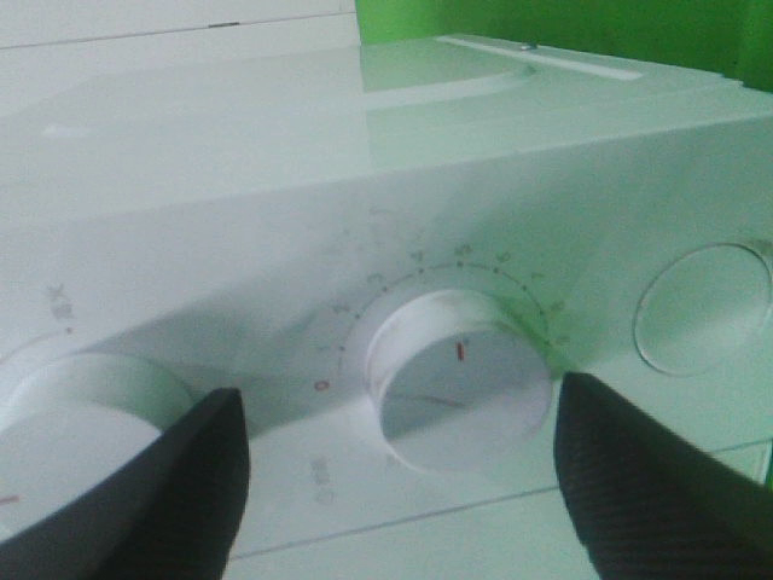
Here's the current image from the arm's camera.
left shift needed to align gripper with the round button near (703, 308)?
no
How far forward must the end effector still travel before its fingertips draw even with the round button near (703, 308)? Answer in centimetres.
2.4 cm
